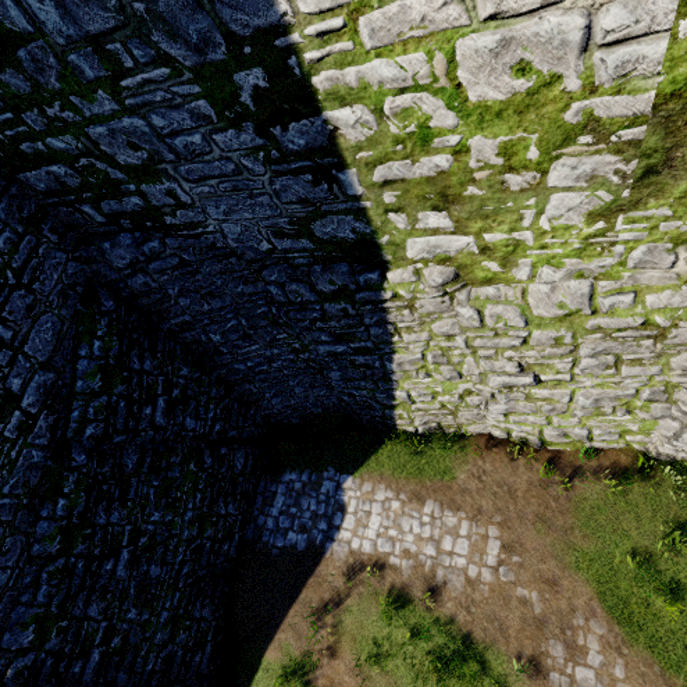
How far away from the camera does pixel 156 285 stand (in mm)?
8960

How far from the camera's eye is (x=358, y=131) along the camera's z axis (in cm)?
521

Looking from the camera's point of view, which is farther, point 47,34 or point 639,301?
point 639,301

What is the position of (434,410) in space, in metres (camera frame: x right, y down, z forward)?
(2.18, 1.63, 10.71)

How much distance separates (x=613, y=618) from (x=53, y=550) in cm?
1080

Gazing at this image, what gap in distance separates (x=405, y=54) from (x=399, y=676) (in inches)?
447

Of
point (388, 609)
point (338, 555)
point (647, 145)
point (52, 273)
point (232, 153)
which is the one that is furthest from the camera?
point (338, 555)

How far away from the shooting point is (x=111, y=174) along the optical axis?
6853mm

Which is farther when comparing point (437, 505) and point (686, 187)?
point (437, 505)

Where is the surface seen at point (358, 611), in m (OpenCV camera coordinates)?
(0.33, 6.19, 10.23)

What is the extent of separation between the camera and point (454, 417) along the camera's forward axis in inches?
425

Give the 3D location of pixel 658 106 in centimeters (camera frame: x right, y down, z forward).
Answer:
(296, -223, 426)

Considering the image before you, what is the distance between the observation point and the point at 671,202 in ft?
17.0

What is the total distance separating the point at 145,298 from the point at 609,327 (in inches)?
342

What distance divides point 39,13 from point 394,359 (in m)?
7.46

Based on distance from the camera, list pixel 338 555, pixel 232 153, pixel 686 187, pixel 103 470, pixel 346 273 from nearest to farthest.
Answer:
pixel 686 187 → pixel 232 153 → pixel 346 273 → pixel 103 470 → pixel 338 555

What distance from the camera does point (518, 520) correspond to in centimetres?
995

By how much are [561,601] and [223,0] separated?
37.0ft

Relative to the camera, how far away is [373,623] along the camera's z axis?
10.0 meters

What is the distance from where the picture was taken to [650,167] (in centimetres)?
485

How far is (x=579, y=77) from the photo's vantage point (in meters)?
4.17

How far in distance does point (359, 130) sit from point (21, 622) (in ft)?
32.3

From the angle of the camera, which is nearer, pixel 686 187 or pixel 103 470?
pixel 686 187
